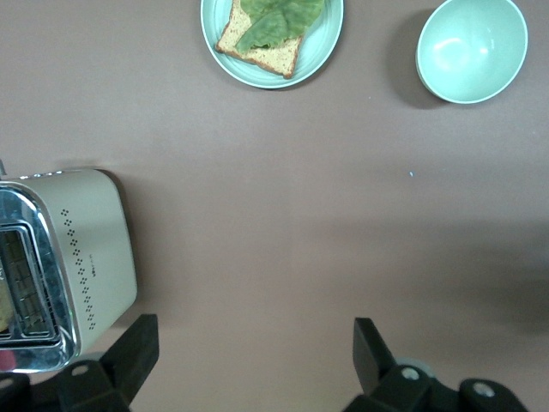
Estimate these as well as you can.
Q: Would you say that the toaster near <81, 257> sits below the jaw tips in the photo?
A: No.
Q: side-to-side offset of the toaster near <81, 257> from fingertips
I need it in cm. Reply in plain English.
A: The left-right offset of the toaster near <81, 257> with respect to the end effector is 24.6 cm left.
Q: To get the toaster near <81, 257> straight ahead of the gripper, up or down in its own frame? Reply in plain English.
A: In the gripper frame, the vertical direction toward the toaster near <81, 257> is down.
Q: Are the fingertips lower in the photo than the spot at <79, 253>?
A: Yes.
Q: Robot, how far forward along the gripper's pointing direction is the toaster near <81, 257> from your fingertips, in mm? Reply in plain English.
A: The forward offset of the toaster near <81, 257> from the gripper's fingertips along the gripper's axis is 267 mm.
